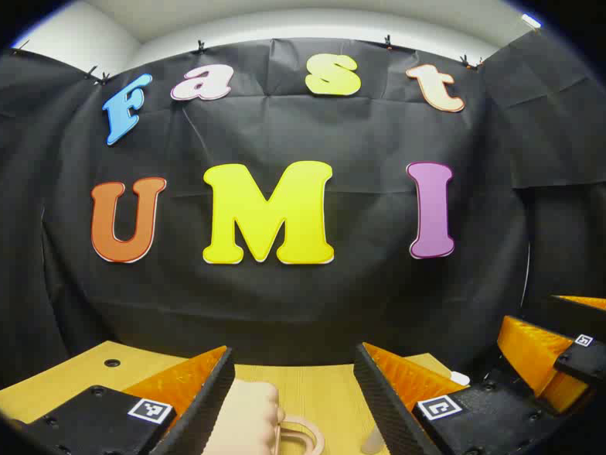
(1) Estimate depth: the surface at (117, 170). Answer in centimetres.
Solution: 60.4
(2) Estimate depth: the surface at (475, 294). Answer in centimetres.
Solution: 58.3
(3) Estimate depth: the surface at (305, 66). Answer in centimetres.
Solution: 65.9
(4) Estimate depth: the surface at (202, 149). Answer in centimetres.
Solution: 61.5
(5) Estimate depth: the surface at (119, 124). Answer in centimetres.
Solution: 62.7
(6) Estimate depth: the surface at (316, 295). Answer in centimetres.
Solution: 57.4
